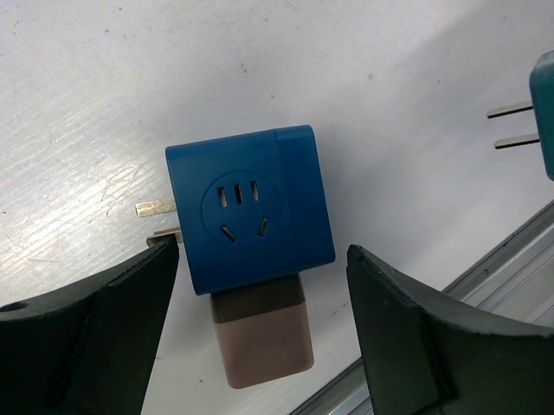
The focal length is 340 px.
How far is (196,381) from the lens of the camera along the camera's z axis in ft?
0.627

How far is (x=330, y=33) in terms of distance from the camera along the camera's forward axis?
0.194 meters

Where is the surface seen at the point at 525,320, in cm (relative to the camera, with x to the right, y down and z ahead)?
(16.8, 7.5, 22.6)

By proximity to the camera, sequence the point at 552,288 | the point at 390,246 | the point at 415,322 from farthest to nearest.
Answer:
the point at 552,288 → the point at 390,246 → the point at 415,322

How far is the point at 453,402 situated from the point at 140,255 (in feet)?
0.343

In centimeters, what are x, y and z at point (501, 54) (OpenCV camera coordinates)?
(14.4, -9.9, 21.4)

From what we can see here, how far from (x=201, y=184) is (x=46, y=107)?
10.6cm

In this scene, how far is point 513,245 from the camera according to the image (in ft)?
0.732

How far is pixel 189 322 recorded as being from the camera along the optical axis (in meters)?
0.188

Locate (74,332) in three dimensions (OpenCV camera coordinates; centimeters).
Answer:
(-4.4, 2.7, 7.4)

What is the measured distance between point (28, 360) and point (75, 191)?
0.134 m

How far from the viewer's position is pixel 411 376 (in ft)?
0.260

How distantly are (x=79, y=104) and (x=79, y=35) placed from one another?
0.035m

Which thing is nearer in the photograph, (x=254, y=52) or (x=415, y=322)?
(x=415, y=322)

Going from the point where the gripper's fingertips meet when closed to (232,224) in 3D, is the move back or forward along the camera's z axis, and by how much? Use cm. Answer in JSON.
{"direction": "back", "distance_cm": 1.8}

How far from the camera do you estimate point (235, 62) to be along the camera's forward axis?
18.5 centimetres

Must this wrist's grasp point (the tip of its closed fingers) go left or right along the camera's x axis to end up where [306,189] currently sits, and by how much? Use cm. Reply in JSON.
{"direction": "right", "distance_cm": 1.8}

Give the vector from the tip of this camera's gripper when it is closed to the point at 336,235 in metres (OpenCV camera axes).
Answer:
(0.042, -0.002, 0.052)

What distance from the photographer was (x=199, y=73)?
0.598 ft

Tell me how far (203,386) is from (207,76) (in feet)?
0.569

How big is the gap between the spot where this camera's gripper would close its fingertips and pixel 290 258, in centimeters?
1.8

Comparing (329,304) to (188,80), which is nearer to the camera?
(188,80)

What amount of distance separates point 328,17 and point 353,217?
117 mm

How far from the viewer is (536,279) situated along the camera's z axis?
226 mm

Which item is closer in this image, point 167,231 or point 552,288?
point 167,231

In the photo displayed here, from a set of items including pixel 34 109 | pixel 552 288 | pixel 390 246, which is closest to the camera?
pixel 34 109

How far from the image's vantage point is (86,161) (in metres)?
0.175
